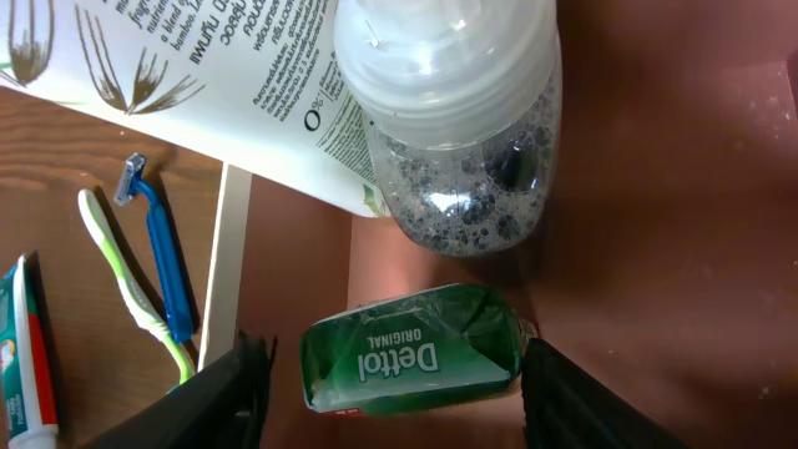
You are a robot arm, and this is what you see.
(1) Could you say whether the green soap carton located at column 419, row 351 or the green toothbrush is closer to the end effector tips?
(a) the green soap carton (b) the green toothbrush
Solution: a
